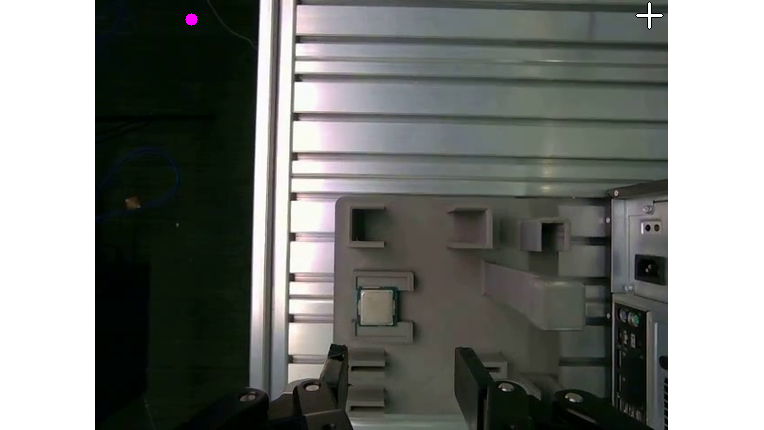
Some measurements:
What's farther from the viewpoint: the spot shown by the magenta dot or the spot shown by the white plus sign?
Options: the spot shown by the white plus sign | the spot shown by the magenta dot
the spot shown by the magenta dot
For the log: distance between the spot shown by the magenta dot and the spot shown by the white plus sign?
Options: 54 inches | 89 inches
54 inches
